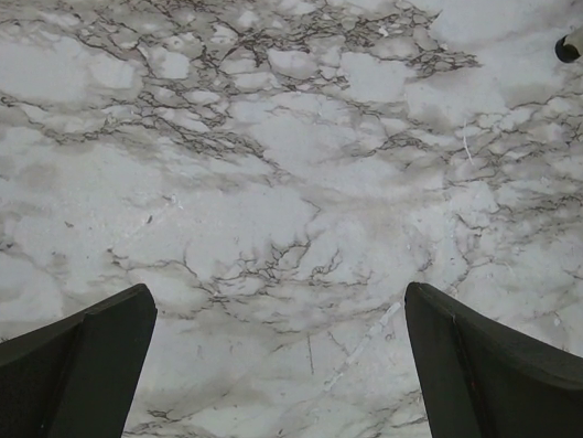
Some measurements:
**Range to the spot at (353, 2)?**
about 36.0 cm

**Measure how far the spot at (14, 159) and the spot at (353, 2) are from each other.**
about 28.5 cm

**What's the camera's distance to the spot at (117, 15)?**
about 32.8 cm

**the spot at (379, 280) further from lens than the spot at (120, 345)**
yes

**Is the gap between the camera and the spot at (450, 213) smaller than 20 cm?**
no

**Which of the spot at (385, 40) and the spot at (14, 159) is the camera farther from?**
the spot at (385, 40)

